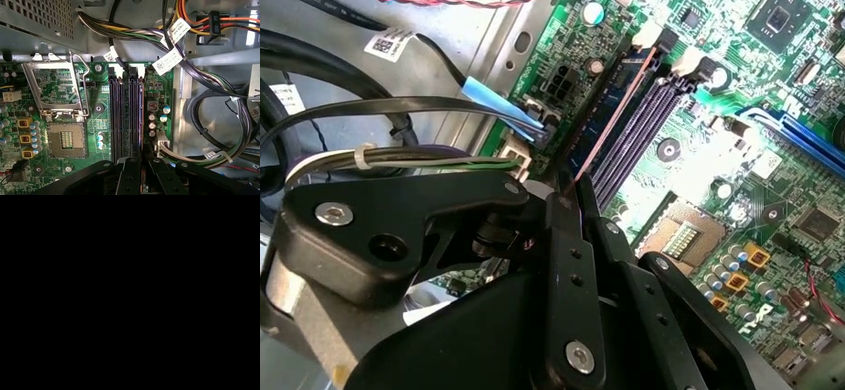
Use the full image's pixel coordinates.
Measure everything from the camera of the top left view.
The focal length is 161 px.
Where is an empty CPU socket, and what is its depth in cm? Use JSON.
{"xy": [65, 140], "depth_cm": 18.1}
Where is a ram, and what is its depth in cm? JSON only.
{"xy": [142, 122], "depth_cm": 16.2}
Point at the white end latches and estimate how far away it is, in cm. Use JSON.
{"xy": [115, 71], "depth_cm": 15.0}
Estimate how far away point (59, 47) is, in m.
0.114
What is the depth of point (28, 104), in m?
0.174
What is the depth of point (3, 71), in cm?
16.6
